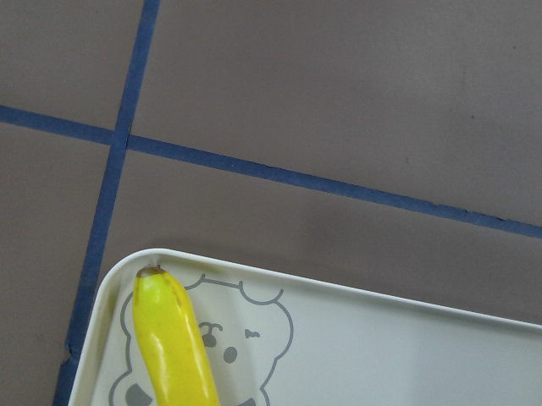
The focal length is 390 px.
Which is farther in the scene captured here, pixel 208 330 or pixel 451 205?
pixel 451 205

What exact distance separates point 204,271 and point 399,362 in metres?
0.158

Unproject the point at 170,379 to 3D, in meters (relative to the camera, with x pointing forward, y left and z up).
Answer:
(0.220, 0.056, -0.097)

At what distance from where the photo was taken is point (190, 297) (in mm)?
256

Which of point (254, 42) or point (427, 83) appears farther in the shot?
point (427, 83)

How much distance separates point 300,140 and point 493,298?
0.655 ft

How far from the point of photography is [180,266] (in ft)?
0.835

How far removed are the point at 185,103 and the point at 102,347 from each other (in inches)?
6.44

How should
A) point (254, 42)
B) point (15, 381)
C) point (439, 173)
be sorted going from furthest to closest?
point (439, 173) → point (254, 42) → point (15, 381)

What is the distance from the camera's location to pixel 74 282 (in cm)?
24.2

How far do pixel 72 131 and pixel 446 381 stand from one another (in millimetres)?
318

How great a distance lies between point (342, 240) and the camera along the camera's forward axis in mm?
286

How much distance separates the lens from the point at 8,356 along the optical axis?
231mm

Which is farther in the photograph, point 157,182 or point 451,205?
point 451,205

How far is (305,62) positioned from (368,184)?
0.333 feet

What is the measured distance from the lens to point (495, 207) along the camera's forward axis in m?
0.320

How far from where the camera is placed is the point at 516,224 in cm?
32.3

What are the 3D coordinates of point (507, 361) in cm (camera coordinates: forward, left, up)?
(31.1, -18.7, -12.4)

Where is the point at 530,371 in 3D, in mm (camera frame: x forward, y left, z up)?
(315, -209, -134)

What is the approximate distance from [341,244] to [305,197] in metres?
0.043

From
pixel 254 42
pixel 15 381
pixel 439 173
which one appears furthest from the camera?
pixel 439 173

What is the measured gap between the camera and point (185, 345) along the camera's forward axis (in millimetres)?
222

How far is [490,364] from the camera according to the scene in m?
0.307
